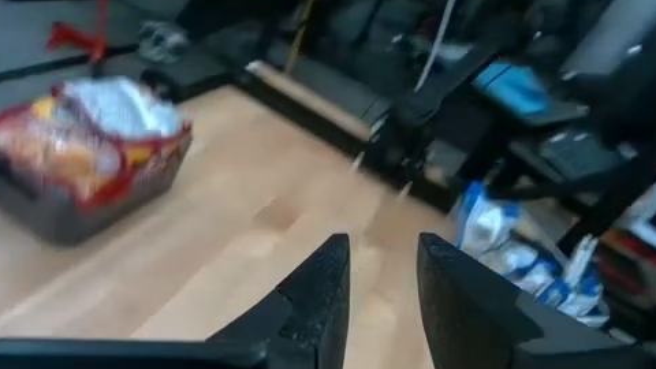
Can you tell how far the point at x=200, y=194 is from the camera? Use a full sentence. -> From the lens, the point at x=200, y=194 is about 0.609 metres away.
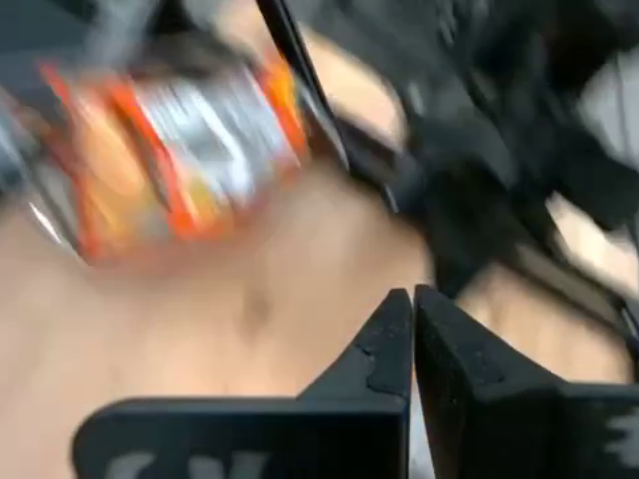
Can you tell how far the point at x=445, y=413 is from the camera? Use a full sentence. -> From the lens, the point at x=445, y=413 is about 0.070 metres away.
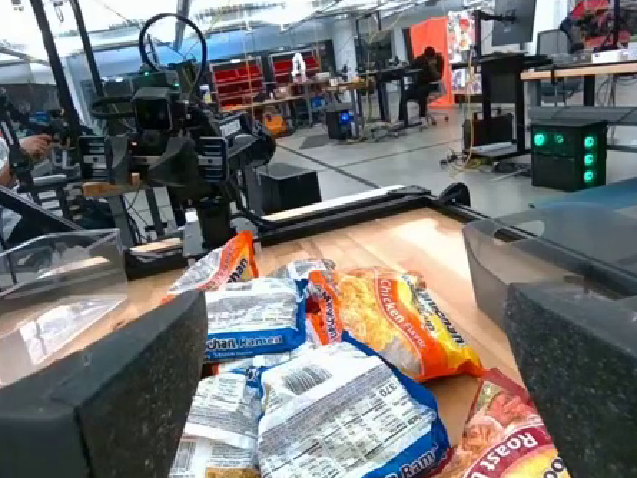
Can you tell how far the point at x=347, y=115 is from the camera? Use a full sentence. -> From the lens, the point at x=347, y=115 is about 5.121 metres away.
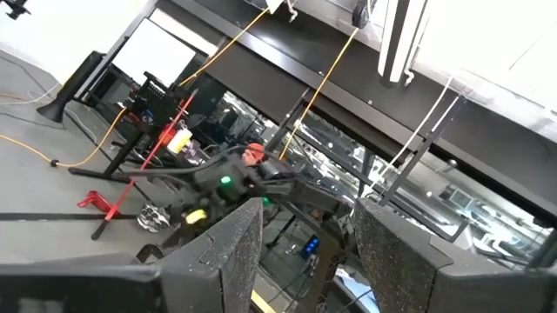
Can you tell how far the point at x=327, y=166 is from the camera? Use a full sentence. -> From the lens, the point at x=327, y=166 is about 3.394 metres away.
